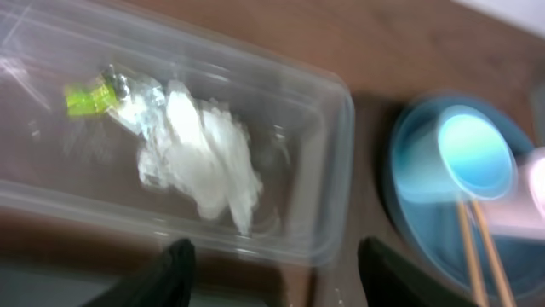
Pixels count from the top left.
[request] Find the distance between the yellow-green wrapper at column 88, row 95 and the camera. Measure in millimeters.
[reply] 221
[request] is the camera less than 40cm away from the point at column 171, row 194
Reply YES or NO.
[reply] YES
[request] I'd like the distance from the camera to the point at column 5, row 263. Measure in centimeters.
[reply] 20
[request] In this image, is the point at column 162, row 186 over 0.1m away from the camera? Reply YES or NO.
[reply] YES
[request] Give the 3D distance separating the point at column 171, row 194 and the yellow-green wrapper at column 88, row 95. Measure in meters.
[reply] 0.10
